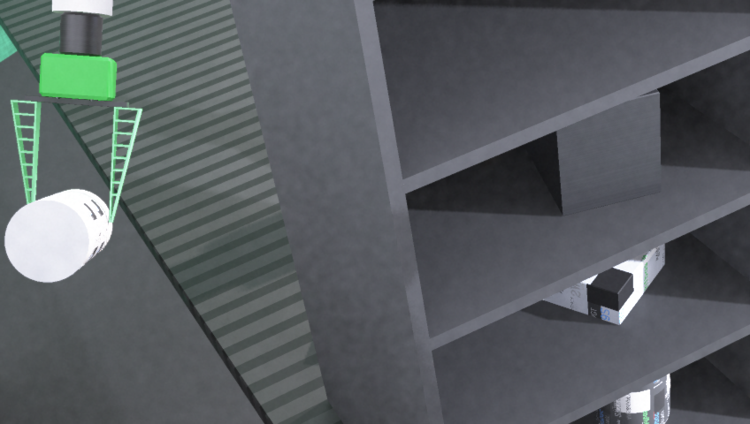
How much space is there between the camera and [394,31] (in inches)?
39.46

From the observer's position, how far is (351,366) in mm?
1151

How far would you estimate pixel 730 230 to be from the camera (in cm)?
113.7

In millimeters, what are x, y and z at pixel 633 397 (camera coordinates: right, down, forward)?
(241, 173, 1168)

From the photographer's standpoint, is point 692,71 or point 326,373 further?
point 326,373

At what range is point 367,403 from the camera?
3.771 feet

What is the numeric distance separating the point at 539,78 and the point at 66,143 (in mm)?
2764

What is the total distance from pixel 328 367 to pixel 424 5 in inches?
15.82

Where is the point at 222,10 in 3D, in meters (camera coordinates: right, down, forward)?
(-0.253, -0.335, 2.077)

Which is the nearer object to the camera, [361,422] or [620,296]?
[620,296]

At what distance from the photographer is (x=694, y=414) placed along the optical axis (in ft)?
3.988

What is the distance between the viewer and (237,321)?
1445mm

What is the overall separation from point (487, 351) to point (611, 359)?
0.109m

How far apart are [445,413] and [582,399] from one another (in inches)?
4.57

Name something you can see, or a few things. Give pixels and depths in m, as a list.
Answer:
- bottle (57,235): 1.149 m

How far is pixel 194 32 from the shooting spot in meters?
2.030

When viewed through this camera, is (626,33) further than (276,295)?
No

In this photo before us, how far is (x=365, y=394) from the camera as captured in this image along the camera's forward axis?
3.746ft
